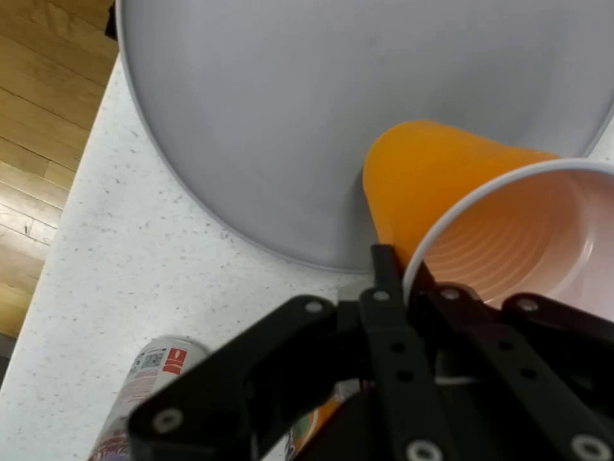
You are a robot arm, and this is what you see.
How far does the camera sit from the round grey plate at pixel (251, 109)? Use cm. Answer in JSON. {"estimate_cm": 26}
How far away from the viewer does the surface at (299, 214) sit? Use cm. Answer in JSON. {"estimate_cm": 29}
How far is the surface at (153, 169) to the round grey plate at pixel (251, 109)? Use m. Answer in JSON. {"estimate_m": 0.07}
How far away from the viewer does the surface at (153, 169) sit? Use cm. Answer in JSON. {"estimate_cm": 28}
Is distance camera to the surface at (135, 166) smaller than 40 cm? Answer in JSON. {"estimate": true}
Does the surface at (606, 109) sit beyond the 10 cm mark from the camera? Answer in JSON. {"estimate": true}
